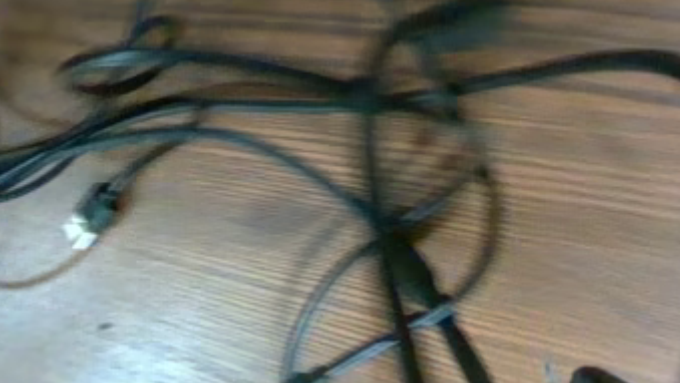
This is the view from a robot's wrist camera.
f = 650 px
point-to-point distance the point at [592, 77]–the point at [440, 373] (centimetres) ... 9.7
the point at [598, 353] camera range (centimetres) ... 18.7
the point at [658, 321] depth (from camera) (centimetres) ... 17.9
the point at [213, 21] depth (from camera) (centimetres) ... 21.6
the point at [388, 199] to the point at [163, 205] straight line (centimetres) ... 8.9
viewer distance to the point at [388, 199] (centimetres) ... 20.3
